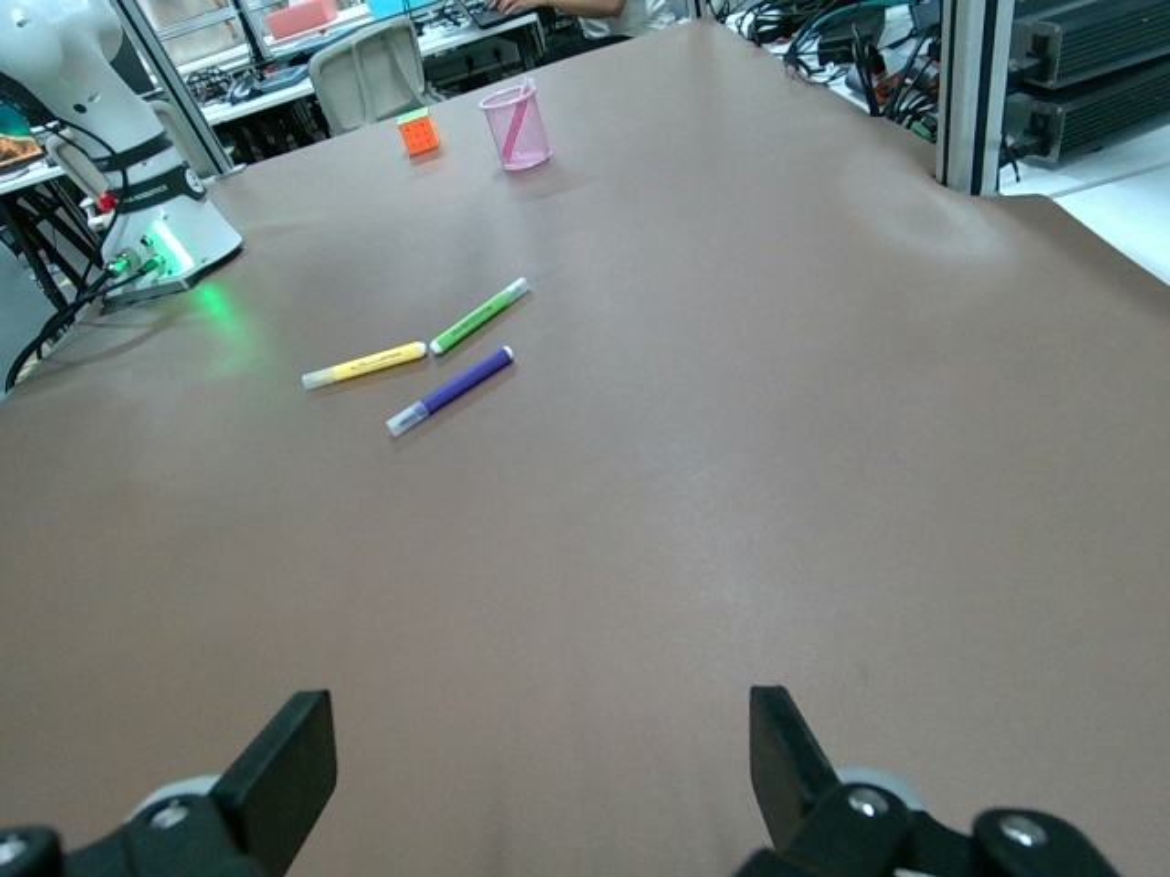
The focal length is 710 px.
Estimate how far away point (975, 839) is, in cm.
9.7
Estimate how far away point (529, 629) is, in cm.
41.8
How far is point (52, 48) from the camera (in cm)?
89.4
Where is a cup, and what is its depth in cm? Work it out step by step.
Position in the image: (514, 110)
Edges: (493, 137), (539, 119)
Apparent span = √((539 − 493)² + (137 − 119)²) = 49 px
True span ≈ 7.5 cm
Depth = focal length × true span / apparent span = 710 × 7.5 / 49 = 108.7 cm
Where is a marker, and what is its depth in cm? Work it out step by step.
Position in the image: (441, 397)
Edges: (389, 430), (513, 351)
Apparent span = √((513 − 389)² + (430 − 351)²) = 147 px
True span ≈ 13.1 cm
Depth = focal length × true span / apparent span = 710 × 13.1 / 147 = 63.3 cm
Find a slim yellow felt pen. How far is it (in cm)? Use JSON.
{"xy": [412, 351], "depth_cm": 70.1}
